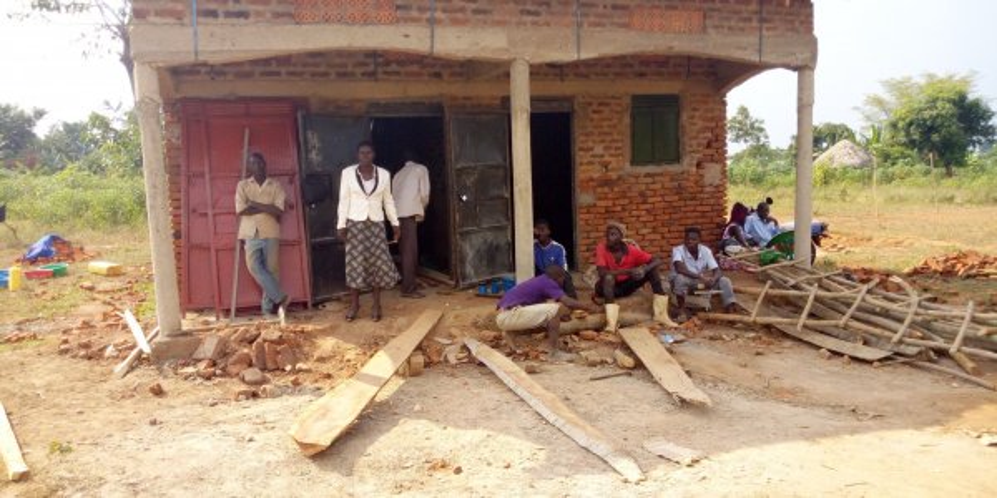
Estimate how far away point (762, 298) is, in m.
7.289
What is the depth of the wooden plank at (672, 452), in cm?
446.1
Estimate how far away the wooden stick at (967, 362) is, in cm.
611.3
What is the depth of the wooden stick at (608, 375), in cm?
595.7
